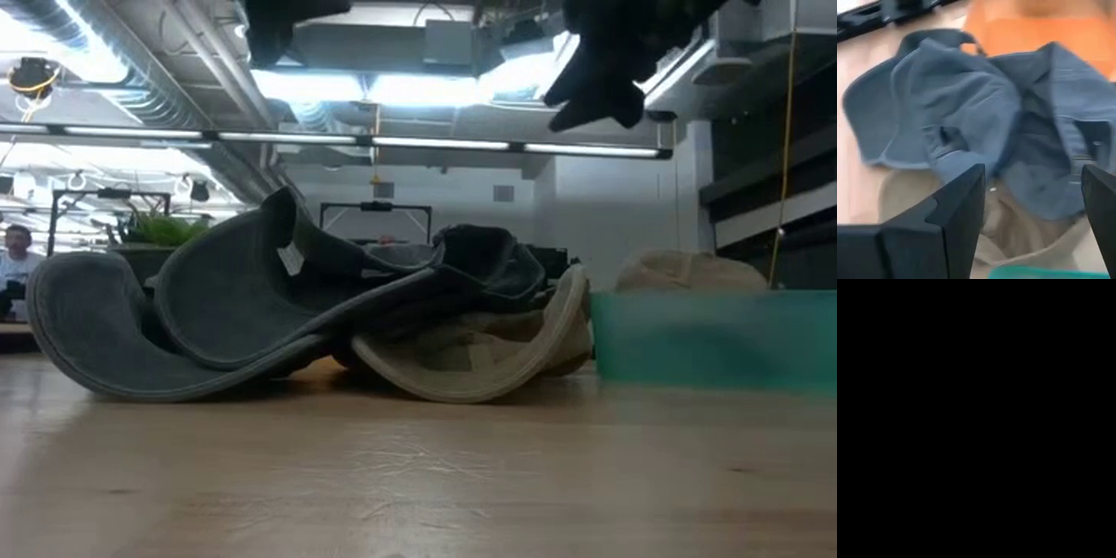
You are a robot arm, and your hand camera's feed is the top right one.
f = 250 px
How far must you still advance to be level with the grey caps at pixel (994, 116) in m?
0.176 meters.
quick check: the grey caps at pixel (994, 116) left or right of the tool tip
Left.
